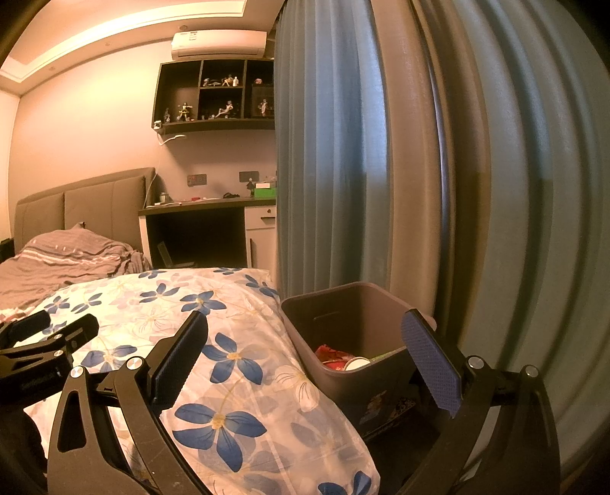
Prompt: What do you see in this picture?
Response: I see a bedroom with a bed, a bin beside it, long curtains on the right, and a desk below a dark wall shelf with figurines.

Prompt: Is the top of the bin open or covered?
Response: The top of the bin is open.

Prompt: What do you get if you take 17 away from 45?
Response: 28

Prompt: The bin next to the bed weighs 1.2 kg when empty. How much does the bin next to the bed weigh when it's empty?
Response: It weighs 1.2 kg when empty.

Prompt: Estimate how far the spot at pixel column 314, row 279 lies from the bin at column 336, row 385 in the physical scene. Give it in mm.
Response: 730

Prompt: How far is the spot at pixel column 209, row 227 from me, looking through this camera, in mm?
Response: 1657

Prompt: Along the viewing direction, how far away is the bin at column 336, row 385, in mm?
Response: 276

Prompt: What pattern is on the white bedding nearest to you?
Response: Large blue flowers

